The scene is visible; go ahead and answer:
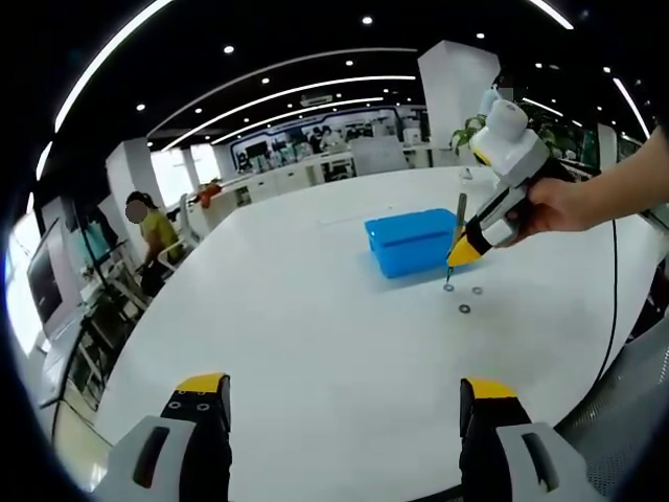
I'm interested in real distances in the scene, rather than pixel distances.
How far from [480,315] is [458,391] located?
0.356 ft

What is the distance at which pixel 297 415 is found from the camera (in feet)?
0.588

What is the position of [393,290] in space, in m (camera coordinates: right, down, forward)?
(0.068, 0.026, 0.308)

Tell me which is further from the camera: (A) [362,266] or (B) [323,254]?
(B) [323,254]

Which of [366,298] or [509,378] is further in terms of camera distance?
[366,298]

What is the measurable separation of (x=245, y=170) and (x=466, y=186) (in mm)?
5853

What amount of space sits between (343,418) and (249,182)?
289.3cm

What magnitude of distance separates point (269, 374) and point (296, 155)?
557.8 centimetres

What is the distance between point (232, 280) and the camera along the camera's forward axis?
1.381ft

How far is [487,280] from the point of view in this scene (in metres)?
0.280

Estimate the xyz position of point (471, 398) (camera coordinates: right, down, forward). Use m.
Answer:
(0.056, 0.057, 0.075)

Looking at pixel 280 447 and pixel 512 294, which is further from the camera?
pixel 512 294

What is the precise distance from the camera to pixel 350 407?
0.593 feet

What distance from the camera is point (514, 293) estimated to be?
246 mm

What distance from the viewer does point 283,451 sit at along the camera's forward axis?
0.147 m

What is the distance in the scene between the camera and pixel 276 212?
777 mm

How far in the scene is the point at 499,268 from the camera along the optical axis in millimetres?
297
